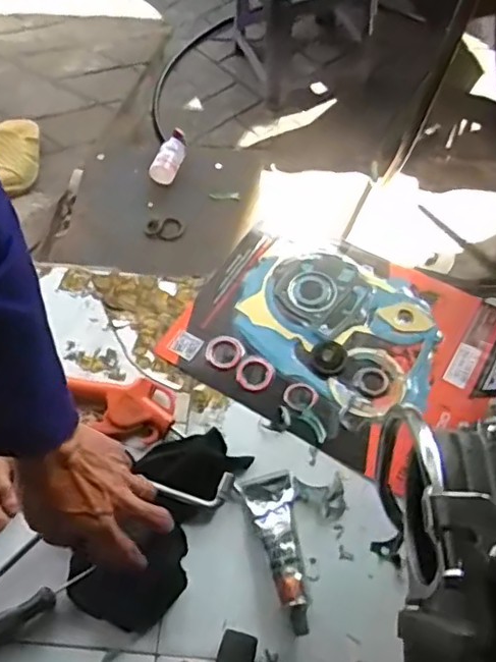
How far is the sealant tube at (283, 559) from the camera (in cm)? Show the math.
Endpoints: (245, 479), (308, 633)
Real span ≈ 15.3 cm
Apparent span = √((308 − 245)² + (633 − 479)²) = 166 px
Focal length ≈ 610 px
Distance = focal length × real span / apparent span = 610 × 15.3 / 166 = 56.2 cm
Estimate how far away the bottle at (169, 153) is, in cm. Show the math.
Endpoints: (183, 132), (156, 183)
Real span ≈ 9.0 cm
Apparent span = √((183 − 156)² + (183 − 132)²) = 58 px
Distance = focal length × real span / apparent span = 610 × 9.0 / 58 = 94.7 cm
